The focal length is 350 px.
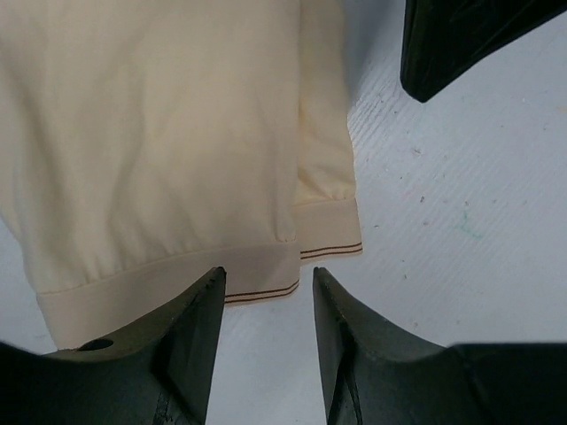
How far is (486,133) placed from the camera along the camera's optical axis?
0.690ft

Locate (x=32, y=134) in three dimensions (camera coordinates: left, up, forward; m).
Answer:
(0.124, 0.039, 0.164)

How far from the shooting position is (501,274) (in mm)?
234

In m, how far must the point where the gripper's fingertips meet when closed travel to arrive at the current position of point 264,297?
0.052

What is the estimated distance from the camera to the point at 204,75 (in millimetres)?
172

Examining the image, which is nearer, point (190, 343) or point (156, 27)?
point (190, 343)

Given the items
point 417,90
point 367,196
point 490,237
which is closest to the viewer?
point 417,90

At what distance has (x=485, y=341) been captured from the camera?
0.243 meters

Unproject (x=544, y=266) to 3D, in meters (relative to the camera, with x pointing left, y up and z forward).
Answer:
(-0.179, -0.036, 0.240)

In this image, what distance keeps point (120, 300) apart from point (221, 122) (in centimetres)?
11.1

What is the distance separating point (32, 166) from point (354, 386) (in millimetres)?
181

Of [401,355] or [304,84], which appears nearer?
[401,355]

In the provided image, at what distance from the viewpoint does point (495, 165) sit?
0.216 m

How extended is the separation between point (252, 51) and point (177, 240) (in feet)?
0.343

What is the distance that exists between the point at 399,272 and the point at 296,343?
0.256ft

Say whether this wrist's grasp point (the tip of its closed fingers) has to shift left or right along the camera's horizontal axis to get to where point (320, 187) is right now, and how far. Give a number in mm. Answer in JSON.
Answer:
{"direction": "right", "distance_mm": 25}

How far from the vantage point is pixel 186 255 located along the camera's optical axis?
18.7cm

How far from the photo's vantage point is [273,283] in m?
0.195

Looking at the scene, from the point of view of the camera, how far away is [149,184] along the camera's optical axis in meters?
0.178

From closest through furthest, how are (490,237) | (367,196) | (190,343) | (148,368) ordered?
(148,368) < (190,343) < (367,196) < (490,237)

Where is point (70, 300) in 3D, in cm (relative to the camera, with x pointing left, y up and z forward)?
(11.7, -4.6, 18.3)

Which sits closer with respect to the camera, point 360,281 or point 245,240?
point 245,240

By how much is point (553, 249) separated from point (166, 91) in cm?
26.8

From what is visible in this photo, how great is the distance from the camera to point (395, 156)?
0.201 metres

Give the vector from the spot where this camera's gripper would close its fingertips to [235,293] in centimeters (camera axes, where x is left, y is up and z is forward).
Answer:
(2.2, -1.9, 4.5)

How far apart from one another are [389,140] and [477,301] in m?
0.129

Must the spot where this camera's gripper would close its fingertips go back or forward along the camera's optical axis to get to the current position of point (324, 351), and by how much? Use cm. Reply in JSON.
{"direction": "back", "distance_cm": 4.5}
